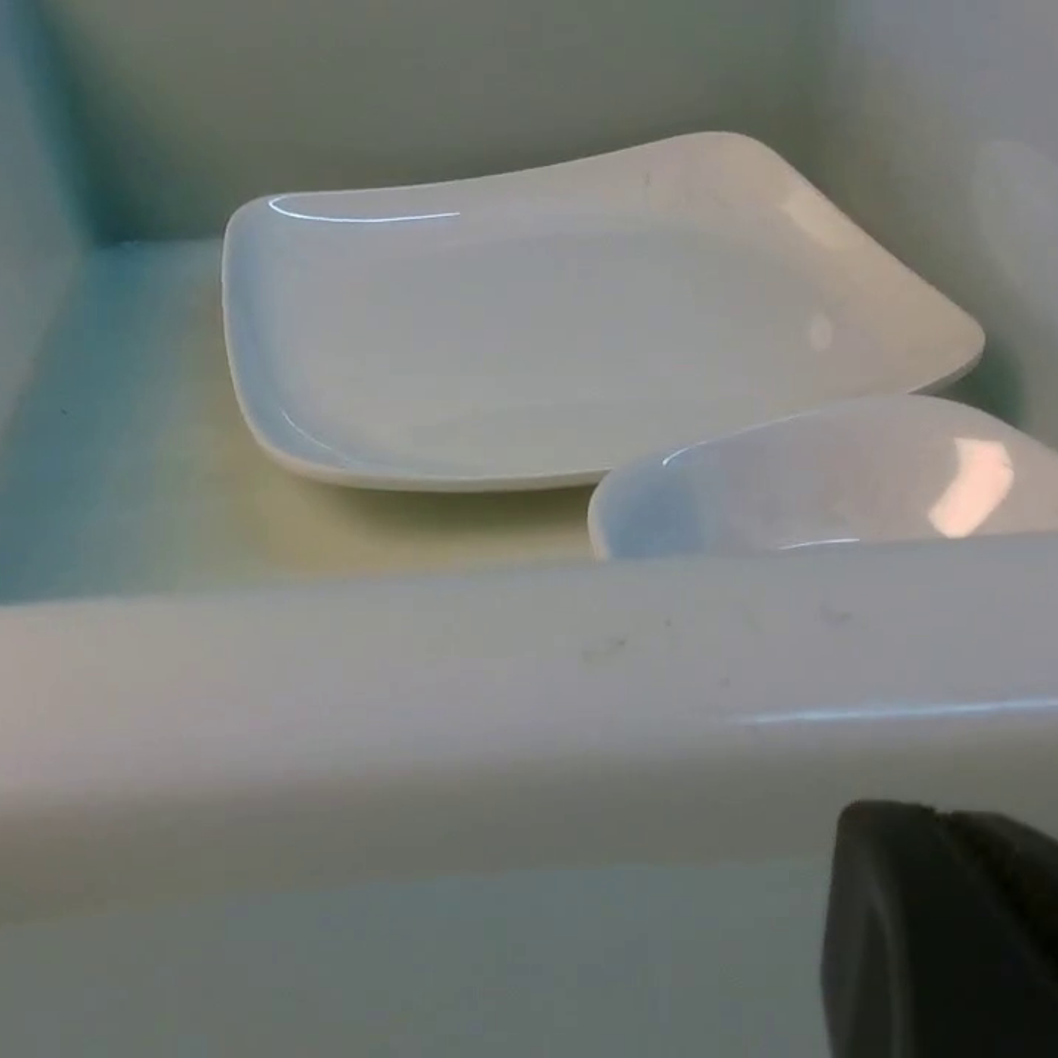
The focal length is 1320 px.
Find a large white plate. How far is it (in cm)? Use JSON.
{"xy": [517, 328], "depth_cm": 49.1}
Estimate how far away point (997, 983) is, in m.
0.079
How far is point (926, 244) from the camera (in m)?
0.451
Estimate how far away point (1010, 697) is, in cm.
12.9
